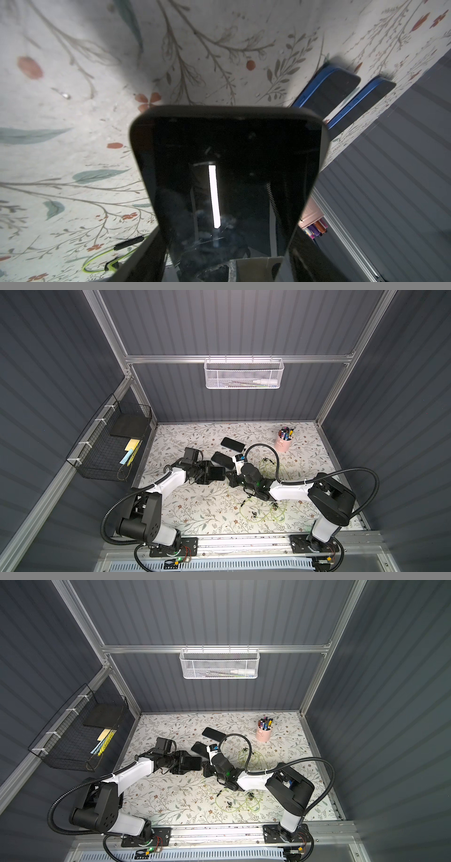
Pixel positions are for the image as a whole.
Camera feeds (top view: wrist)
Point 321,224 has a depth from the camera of 16.8 inches.
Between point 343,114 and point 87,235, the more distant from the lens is point 343,114.
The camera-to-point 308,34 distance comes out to 4.0 inches.
